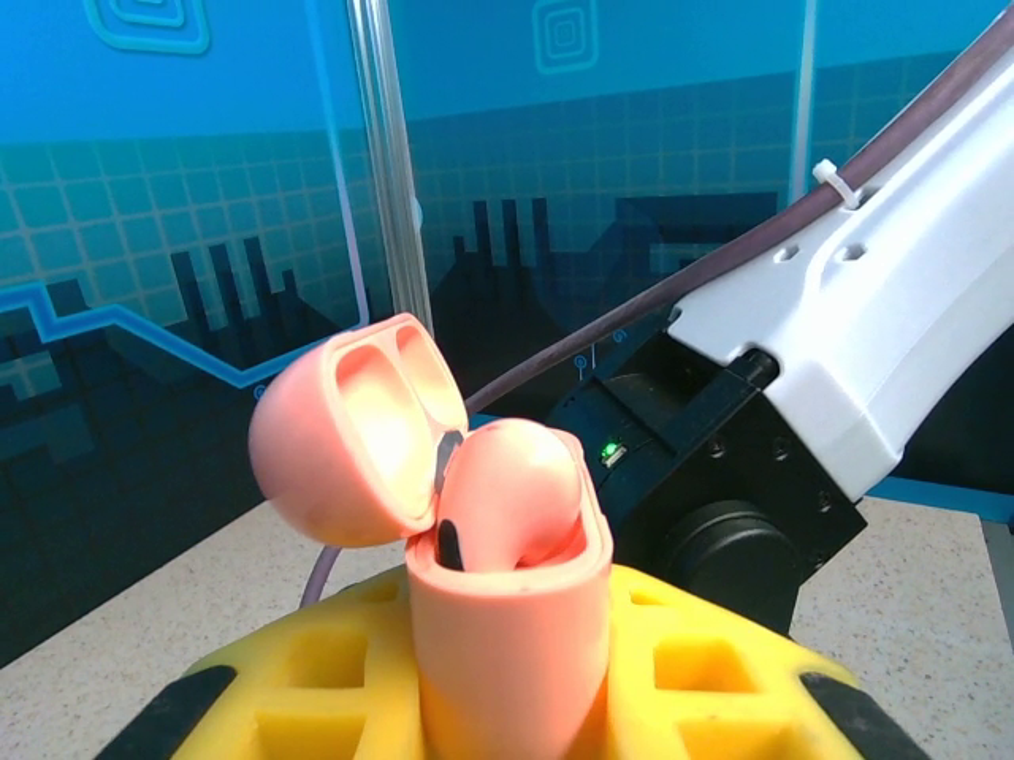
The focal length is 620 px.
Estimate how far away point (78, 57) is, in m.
0.518
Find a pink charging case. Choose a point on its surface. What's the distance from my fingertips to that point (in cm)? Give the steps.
Where the fingertips would meet: at (515, 605), depth: about 9.3 cm
Pink charging case: at (507, 634), depth: about 5.4 cm
Forward = object depth - fingertip depth = 5.4 - 9.3 = -3.9 cm
Right of the fingertips: about -0.1 cm
Down from the fingertips: about -1.2 cm
Total distance = sqrt(forward^2 + right^2 + down^2) = sqrt((-3.9)^2 + (-0.1)^2 + (-1.2)^2) = 4.1 cm
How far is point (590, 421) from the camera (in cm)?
18.3
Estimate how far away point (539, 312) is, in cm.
80.9
